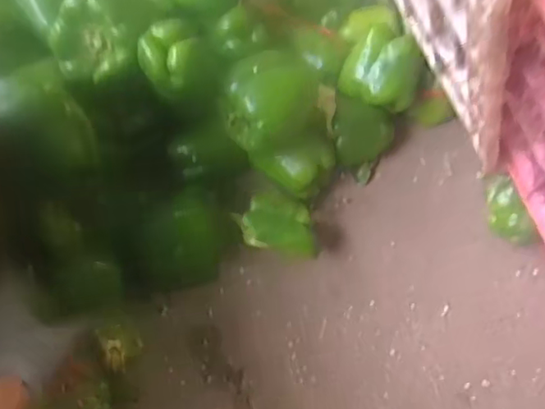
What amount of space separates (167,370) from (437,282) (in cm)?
31.4

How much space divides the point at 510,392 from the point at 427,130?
0.328 metres

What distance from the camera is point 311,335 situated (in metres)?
0.633

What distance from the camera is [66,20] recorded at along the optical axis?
575 millimetres

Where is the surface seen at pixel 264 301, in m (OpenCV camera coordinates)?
(-0.008, 0.106, 0.648)

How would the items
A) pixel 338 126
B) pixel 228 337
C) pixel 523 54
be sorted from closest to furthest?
pixel 523 54
pixel 228 337
pixel 338 126

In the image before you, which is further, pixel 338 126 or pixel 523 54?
pixel 338 126

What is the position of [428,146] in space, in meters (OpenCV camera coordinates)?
(0.197, -0.071, 0.752)

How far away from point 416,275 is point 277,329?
0.565 feet

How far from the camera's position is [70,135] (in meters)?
0.572

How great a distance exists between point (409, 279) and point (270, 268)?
0.159 metres

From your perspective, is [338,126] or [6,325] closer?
[6,325]

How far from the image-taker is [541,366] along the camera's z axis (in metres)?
0.628

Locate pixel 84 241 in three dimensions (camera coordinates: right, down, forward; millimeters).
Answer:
(-186, 37, 594)

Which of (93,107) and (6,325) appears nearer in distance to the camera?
(6,325)

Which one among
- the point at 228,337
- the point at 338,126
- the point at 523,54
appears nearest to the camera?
the point at 523,54

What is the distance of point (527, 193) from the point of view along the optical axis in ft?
2.002

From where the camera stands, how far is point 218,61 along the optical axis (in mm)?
656

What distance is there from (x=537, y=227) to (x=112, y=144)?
0.455m

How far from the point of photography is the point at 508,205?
2.109 feet

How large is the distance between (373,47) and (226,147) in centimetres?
20.1

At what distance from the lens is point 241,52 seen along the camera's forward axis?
669 mm

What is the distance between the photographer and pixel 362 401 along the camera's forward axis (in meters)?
0.604
